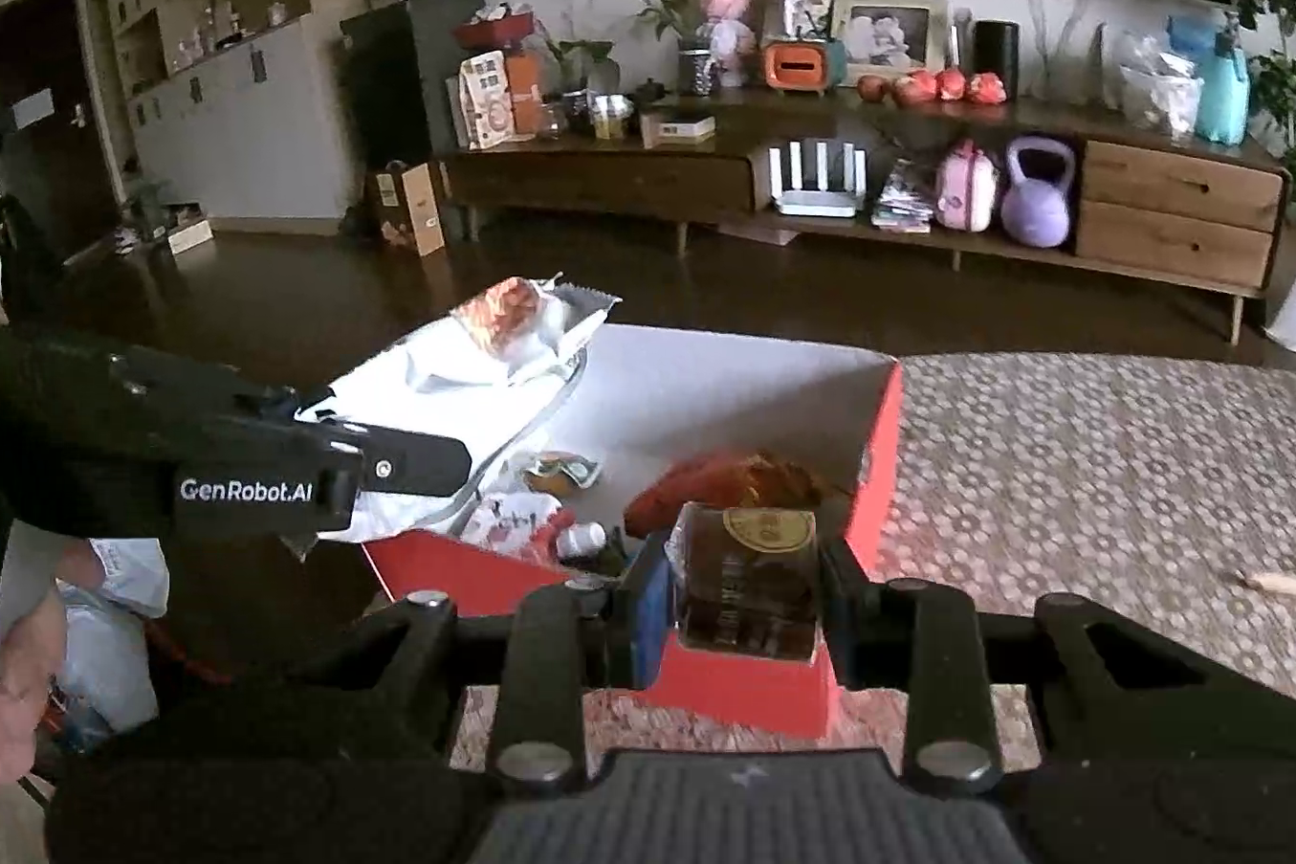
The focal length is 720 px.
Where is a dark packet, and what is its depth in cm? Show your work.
Pixel: (747, 583)
Edge pixels: (741, 655), (747, 507)
Size in pixels = √((747 − 741)² + (655 − 507)²) = 148 px
Physical size ≈ 2.8 cm
Depth = focal length × physical size / size in pixels = 720 × 2.8 / 148 = 13.6 cm
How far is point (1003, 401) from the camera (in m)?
0.58
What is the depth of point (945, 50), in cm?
176.5
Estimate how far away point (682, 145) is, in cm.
194.0
